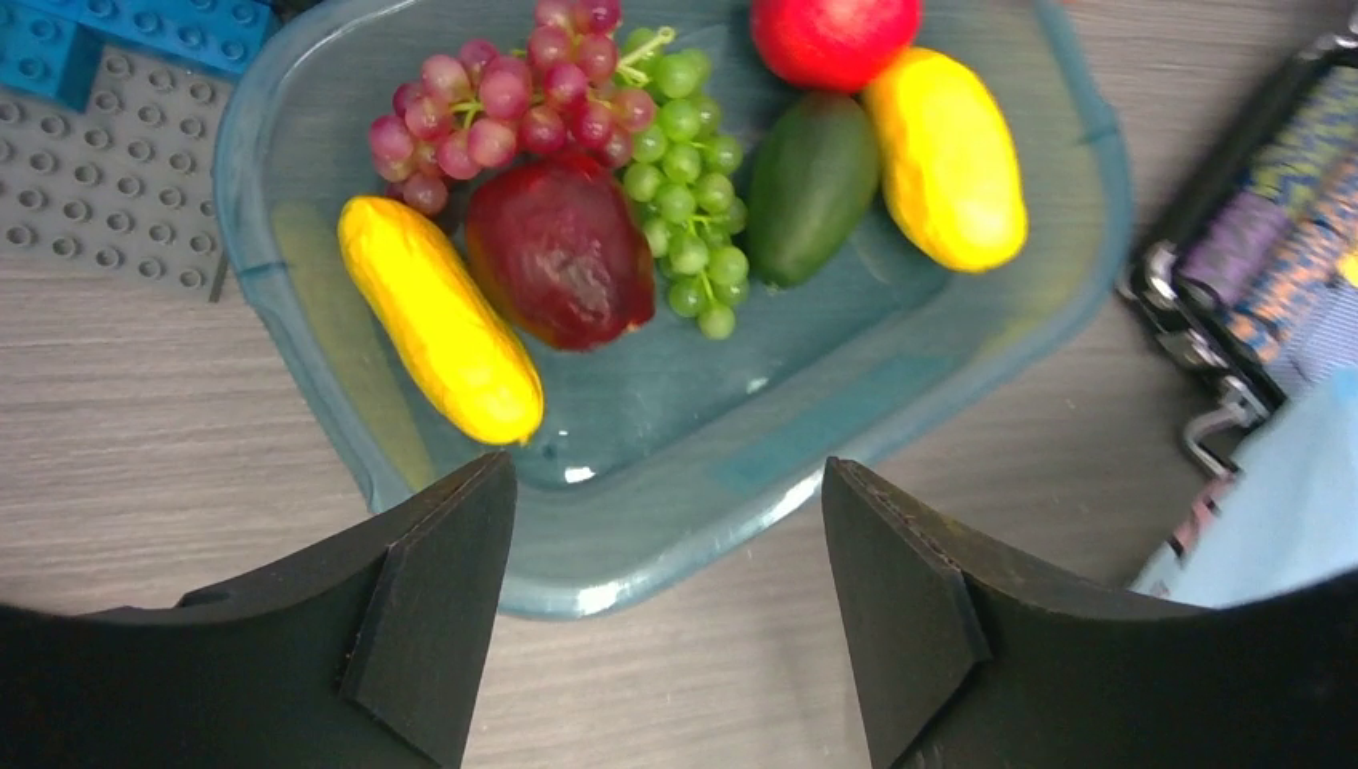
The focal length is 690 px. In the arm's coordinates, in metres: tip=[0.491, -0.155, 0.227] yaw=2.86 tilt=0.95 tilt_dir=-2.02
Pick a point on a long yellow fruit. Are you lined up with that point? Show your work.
Long yellow fruit: pixel (460, 348)
Where the gripper would land if lowered straight down: (575, 444)
Error right in the image ≈ -0.053 m
Error up in the image ≈ 0.042 m
Image right, in the arm's axes = (cos(yaw), sin(yaw)) = (cos(2.86), sin(2.86)) = (-0.961, 0.278)
Image up, in the arm's axes = (-sin(yaw), cos(yaw)) = (-0.278, -0.961)
Move = error right × image right + error up × image up = -0.053 × (-0.961, 0.278) + 0.042 × (-0.278, -0.961) = (0.039, -0.055) m
Goal = tip + move = (0.491, -0.155) + (0.039, -0.055) = (0.530, -0.210) m
Distance to move = √(0.039² + (-0.055)²) = 0.067 m
Lined up (within 0.02 m)? 0.067 ≥ 0.02, so no
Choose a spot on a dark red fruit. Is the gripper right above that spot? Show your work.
Dark red fruit: pixel (558, 255)
Where the gripper would land if lowered straight down: (575, 444)
Error right in the image ≈ -0.014 m
Error up in the image ≈ 0.078 m
Image right, in the arm's axes = (cos(yaw), sin(yaw)) = (cos(2.86), sin(2.86)) = (-0.961, 0.278)
Image up, in the arm's axes = (-sin(yaw), cos(yaw)) = (-0.278, -0.961)
Move = error right × image right + error up × image up = -0.014 × (-0.961, 0.278) + 0.078 × (-0.278, -0.961) = (-0.008, -0.079) m
Goal = tip + move = (0.491, -0.155) + (-0.008, -0.079) = (0.483, -0.234) m
Distance to move = √((-0.008)² + (-0.079)²) = 0.079 m
Lined up (within 0.02 m)? 0.079 ≥ 0.02, so no
